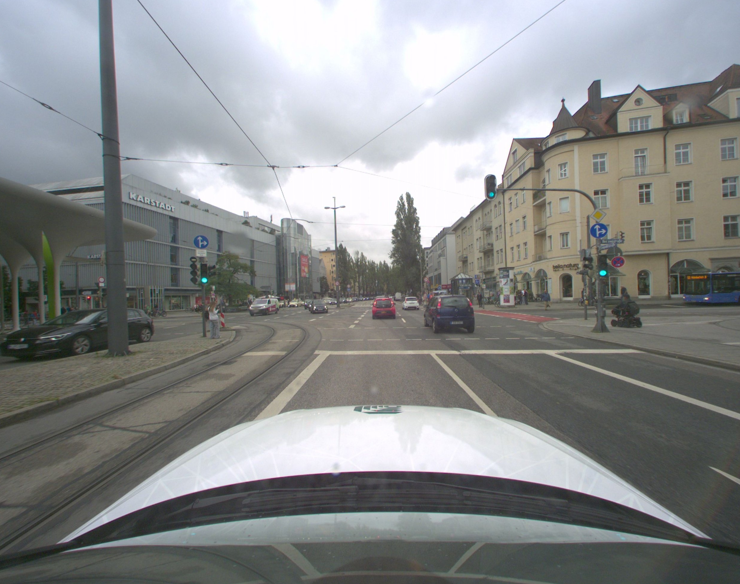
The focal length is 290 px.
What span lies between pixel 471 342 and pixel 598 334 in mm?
5324

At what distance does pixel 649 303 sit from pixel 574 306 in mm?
6303

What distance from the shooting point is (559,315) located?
19582 mm

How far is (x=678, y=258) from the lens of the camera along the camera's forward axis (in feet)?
94.7

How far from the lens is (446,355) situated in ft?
24.6

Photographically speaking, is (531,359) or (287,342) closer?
(531,359)

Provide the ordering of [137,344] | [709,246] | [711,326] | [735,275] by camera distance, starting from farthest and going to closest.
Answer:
[709,246] > [735,275] > [711,326] > [137,344]

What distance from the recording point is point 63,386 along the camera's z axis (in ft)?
16.2

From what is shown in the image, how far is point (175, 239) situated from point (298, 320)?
47.8m

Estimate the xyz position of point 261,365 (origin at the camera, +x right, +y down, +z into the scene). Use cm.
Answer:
(-250, 168, 670)

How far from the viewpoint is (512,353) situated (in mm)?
7700

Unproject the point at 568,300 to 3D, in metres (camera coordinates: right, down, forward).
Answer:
(21.71, 0.96, 31.42)

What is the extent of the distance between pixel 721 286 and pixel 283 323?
3598 cm

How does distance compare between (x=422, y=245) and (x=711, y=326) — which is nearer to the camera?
(x=711, y=326)

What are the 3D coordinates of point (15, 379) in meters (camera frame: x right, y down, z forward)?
(-6.77, 1.67, 5.61)

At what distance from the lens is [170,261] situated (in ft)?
184

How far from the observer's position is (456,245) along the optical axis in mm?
74871

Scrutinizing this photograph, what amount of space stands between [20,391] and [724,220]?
5189 cm

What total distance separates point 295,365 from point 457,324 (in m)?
7.01

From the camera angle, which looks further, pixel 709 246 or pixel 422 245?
pixel 422 245

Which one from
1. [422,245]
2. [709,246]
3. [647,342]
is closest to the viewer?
[647,342]

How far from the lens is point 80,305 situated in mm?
47587

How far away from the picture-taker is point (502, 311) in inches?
963
